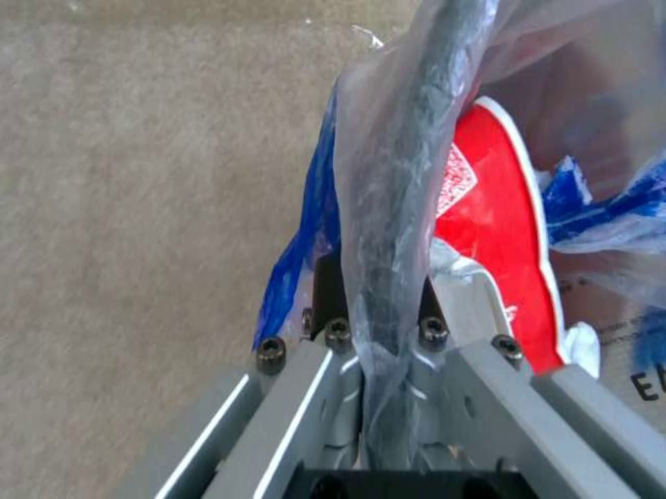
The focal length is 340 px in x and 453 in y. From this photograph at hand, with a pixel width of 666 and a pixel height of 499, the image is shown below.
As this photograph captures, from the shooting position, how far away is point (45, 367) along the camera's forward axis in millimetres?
393

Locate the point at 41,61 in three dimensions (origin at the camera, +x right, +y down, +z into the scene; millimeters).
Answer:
(-396, -192, 457)

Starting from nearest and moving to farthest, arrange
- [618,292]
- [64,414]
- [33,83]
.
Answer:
[618,292]
[64,414]
[33,83]

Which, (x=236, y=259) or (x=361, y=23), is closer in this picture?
(x=236, y=259)

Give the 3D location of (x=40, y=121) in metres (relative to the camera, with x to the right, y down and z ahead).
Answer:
(-0.387, -0.127, 0.444)

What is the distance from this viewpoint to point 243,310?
44.5cm

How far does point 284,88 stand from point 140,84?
7.96 inches

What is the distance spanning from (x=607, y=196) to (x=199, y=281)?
0.429 m

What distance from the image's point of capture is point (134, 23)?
1.598 feet

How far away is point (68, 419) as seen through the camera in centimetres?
38.6

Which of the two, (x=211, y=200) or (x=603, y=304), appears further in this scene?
(x=211, y=200)

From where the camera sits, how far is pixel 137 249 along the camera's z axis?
43.8 cm

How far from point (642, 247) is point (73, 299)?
56.1cm

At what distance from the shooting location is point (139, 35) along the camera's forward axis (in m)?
0.485

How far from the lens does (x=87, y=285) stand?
41.9cm

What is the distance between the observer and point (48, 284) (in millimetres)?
412

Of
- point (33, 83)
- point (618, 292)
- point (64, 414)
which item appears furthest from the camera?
point (33, 83)

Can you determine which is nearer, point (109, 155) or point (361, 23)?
point (109, 155)

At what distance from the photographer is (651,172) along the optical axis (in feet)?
0.707

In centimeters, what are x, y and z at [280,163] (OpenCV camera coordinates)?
(-7.4, -9.3, 48.8)

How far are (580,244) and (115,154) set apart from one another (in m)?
0.526

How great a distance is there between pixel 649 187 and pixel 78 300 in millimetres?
560

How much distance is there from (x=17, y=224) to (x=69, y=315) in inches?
4.40
